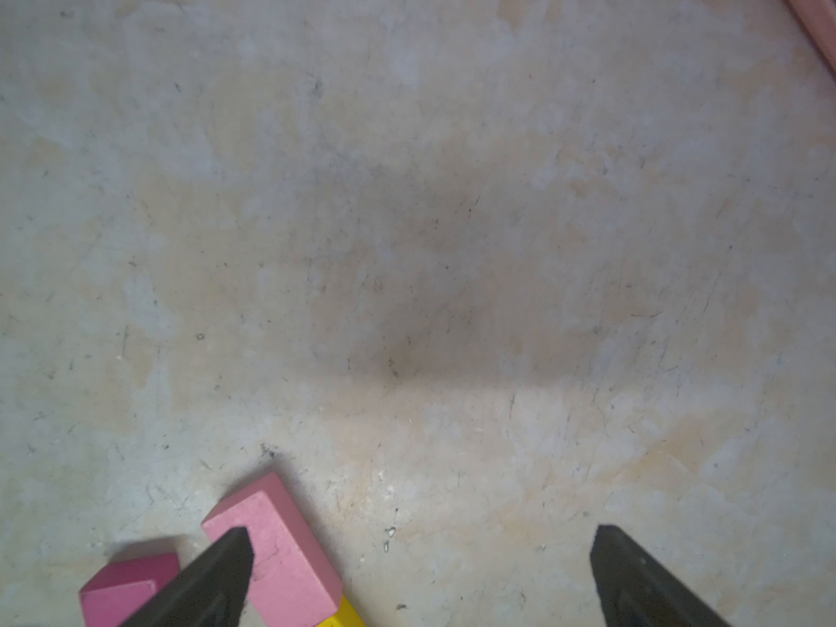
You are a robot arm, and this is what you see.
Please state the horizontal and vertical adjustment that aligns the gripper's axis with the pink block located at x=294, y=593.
Left: 5.4 cm; down: 6.5 cm.
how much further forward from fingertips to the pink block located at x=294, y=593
1.9 cm.
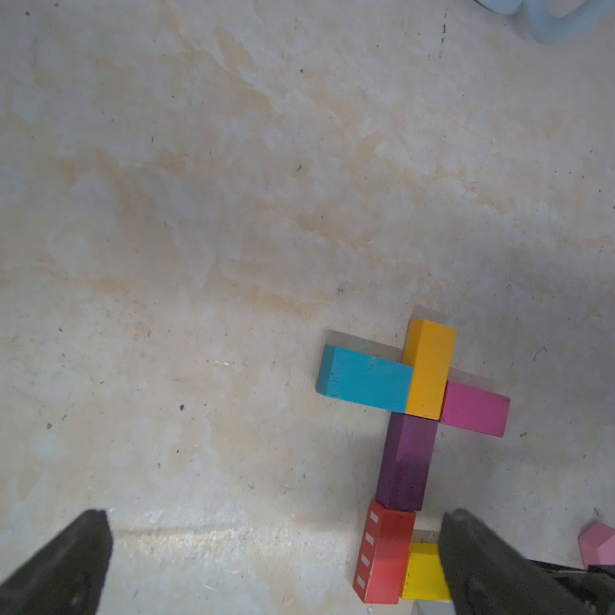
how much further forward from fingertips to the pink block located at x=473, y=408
12.7 cm.
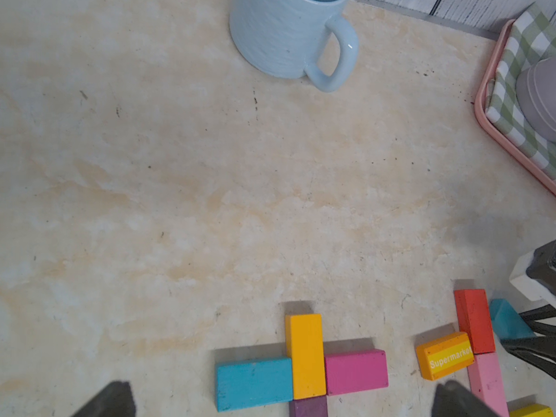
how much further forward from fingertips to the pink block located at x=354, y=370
11.8 cm.
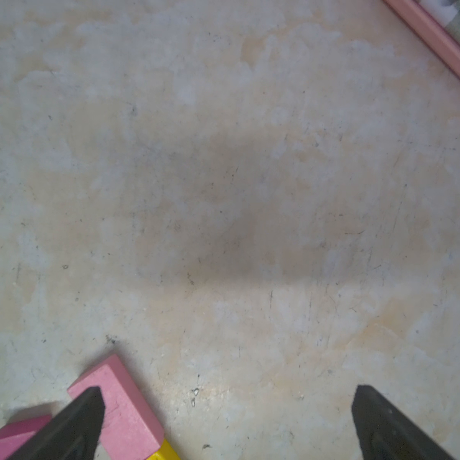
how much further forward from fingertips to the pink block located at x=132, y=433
2.7 cm.
